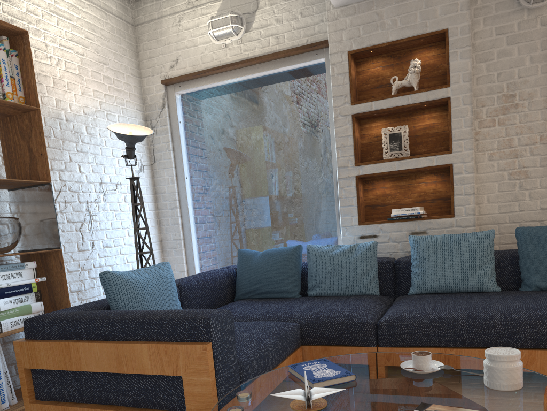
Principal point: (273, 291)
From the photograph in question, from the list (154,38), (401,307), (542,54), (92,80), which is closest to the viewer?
(401,307)

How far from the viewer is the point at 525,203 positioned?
129 inches

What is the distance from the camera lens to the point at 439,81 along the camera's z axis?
3.34 metres

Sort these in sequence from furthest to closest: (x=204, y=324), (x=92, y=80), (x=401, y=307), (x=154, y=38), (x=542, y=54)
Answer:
(x=154, y=38) → (x=92, y=80) → (x=542, y=54) → (x=401, y=307) → (x=204, y=324)

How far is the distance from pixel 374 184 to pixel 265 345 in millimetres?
1924

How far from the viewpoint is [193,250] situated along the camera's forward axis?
439cm

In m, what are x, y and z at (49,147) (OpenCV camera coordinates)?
(-1.59, -1.02, 3.30)

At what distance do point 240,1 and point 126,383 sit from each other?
3317 millimetres

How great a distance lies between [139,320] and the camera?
1.91 meters

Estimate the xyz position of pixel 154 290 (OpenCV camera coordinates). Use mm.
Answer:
(-638, -9, 2488)

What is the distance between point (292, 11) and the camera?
3.65 metres

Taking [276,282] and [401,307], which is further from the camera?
[276,282]

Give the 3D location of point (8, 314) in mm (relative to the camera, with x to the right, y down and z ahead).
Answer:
(-1470, 125, 2586)

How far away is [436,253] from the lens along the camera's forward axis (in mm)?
2982

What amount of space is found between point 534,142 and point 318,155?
5.14ft

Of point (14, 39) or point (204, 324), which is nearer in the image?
point (204, 324)

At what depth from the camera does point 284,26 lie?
12.1 ft

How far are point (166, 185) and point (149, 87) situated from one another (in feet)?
2.91

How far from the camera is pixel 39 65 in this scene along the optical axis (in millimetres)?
3238

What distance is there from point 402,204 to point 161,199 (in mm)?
2208

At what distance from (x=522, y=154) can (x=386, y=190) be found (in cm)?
94

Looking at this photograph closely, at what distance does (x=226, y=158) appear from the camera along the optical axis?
4.17 m

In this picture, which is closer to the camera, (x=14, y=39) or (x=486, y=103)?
(x=14, y=39)
